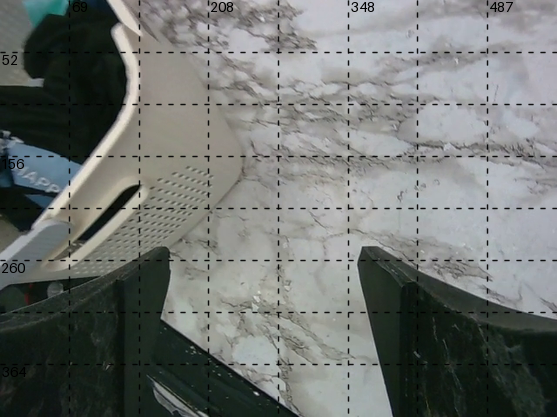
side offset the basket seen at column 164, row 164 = 8.7 cm to the left
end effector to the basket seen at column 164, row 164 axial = 13.1 cm
